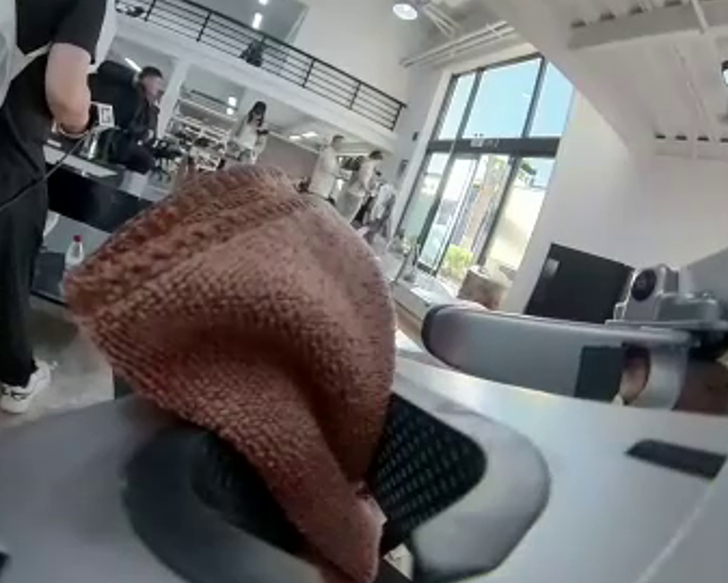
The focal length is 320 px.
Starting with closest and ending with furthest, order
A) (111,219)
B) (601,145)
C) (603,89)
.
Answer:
(111,219)
(603,89)
(601,145)

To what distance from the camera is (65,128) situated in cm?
53.1

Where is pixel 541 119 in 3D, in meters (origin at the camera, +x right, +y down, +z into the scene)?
(2.683, -2.332, 4.092)

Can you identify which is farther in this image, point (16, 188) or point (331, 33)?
point (331, 33)

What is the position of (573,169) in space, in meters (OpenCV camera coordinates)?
(2.505, -1.278, 3.380)

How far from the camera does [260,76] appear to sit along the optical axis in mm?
4956

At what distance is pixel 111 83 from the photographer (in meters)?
1.701

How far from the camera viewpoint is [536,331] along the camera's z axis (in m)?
0.136

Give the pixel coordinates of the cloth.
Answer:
[262, 327]

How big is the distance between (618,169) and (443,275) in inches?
116.47

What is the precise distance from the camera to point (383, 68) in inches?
226.39

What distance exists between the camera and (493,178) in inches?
187.70

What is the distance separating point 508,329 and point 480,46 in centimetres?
643.2

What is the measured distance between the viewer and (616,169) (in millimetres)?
2970

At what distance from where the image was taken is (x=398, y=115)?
20.925ft

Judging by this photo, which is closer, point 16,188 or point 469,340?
point 469,340

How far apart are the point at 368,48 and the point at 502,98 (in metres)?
2.936

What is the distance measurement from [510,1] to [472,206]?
3.740 m
